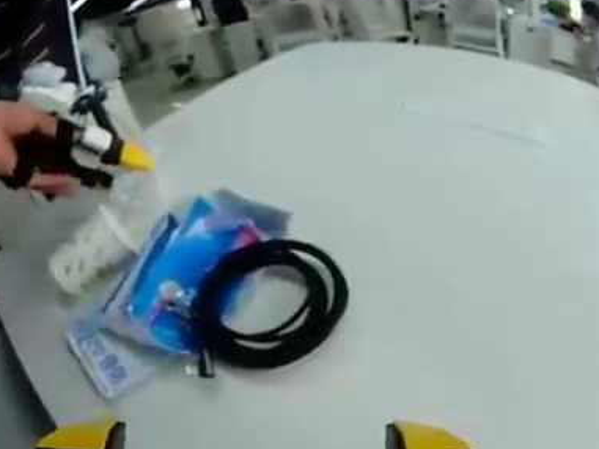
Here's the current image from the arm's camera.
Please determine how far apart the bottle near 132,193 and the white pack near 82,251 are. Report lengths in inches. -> Approximately 7.3in.
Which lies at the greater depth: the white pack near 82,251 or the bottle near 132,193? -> The bottle.
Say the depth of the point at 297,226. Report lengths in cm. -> Approximately 30.9cm.
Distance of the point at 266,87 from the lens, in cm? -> Approximately 70.6cm.
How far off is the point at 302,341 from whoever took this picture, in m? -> Approximately 0.202m.
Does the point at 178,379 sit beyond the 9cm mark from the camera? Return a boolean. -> True
